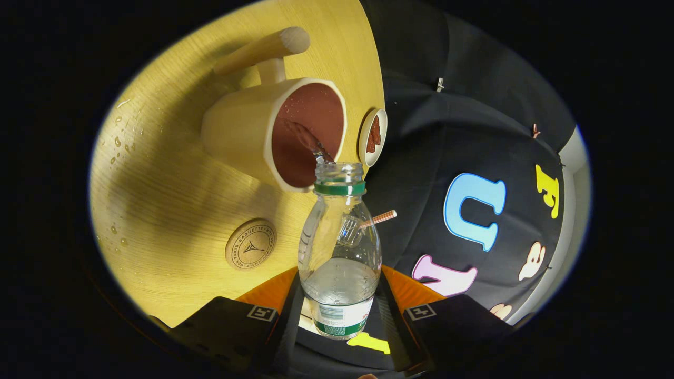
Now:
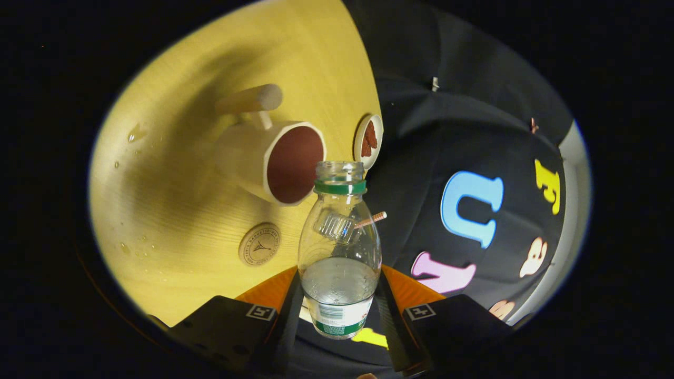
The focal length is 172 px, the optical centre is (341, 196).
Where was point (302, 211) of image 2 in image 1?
[303, 208]
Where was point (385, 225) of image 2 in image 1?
[386, 226]
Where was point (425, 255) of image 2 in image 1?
[427, 258]
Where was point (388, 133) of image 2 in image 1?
[390, 133]
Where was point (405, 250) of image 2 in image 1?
[406, 253]
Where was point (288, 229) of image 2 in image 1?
[285, 227]
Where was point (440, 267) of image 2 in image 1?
[441, 271]
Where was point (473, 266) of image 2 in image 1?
[474, 270]
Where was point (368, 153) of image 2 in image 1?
[372, 149]
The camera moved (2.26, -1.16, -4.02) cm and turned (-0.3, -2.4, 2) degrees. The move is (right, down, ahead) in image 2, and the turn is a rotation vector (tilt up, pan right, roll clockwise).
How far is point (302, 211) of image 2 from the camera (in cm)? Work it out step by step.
Same point in image 1: (303, 208)
Lens distortion: small
Without the rotation = (303, 208) rotated by (0.3, 2.4, -2) degrees = (311, 208)
Parallax in x = 311 - 302 = 9 px, too small to triangulate
Depth by eye ≈ 36.4 cm
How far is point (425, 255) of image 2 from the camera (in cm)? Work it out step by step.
Same point in image 1: (427, 258)
Lens distortion: too large to triangulate
Depth by eye ≈ 55.8 cm
